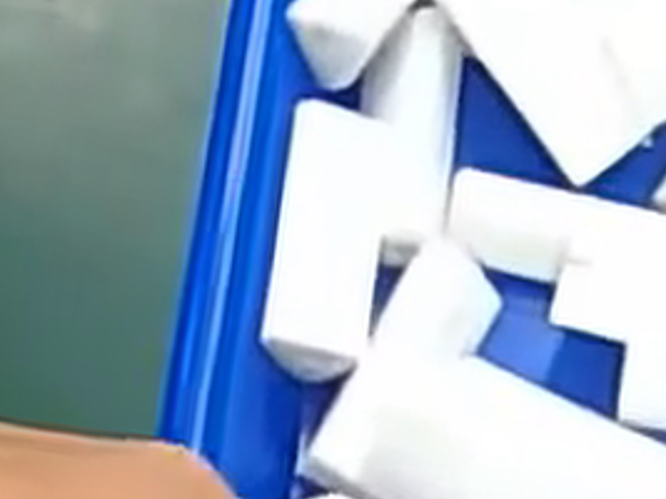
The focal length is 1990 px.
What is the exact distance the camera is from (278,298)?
331mm

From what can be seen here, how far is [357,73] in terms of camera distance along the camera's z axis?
351 mm

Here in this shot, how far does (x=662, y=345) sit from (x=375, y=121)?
0.215 feet

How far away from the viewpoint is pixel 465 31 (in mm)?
368

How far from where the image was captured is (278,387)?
342mm

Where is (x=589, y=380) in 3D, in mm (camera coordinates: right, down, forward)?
(45, 23, 343)

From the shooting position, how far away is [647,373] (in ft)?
1.09

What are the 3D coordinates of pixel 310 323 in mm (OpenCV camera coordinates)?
(-4, 12, 332)

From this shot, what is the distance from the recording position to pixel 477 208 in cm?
34.4

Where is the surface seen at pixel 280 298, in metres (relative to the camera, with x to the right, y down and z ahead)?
(-0.009, 0.008, 0.331)

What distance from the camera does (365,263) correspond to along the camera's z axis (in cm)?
34.4

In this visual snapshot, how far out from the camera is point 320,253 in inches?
13.32

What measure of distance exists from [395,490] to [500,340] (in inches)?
1.67

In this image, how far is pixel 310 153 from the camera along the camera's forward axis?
0.35 meters
